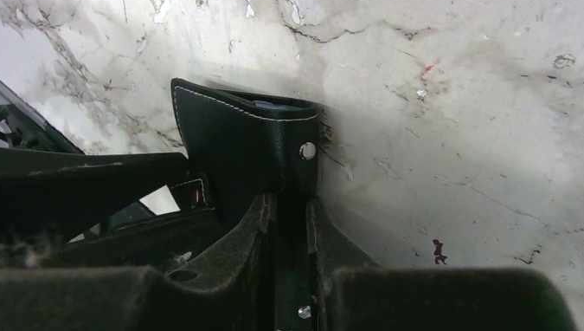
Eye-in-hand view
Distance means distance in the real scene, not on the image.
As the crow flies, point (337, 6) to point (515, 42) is five centimetres.
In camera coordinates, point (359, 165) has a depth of thirteen centimetres.
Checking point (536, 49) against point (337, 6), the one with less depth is point (536, 49).
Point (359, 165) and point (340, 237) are four centimetres apart.
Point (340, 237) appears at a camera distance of ten centimetres.
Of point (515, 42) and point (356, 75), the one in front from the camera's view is point (515, 42).
